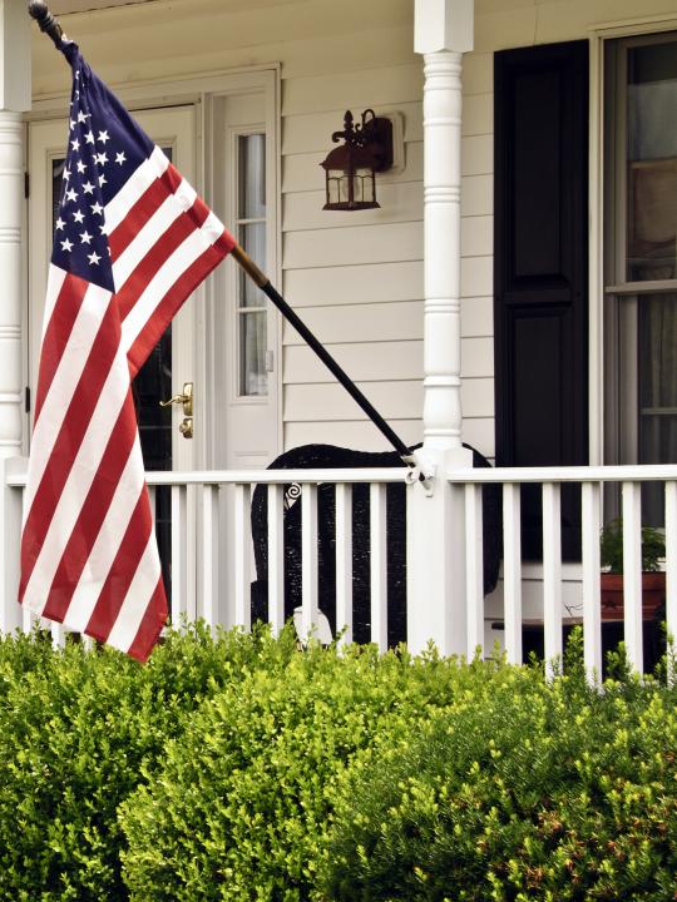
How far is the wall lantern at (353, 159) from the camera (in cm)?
1297.7
